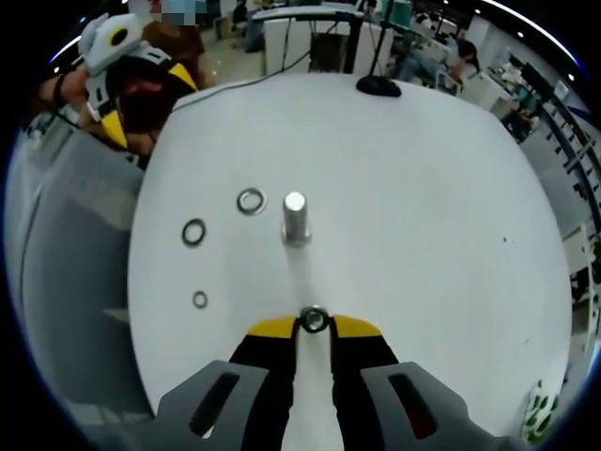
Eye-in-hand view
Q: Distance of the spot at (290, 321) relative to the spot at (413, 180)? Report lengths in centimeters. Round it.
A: 25 centimeters
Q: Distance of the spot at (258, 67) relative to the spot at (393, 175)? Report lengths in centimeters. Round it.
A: 267 centimeters
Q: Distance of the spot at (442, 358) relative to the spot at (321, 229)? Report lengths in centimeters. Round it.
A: 22 centimeters
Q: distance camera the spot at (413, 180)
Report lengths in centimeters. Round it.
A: 25 centimeters
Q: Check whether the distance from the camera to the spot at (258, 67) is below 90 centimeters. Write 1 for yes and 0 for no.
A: 0
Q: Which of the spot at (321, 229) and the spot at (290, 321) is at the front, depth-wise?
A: the spot at (290, 321)
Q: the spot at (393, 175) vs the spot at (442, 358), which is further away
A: the spot at (393, 175)
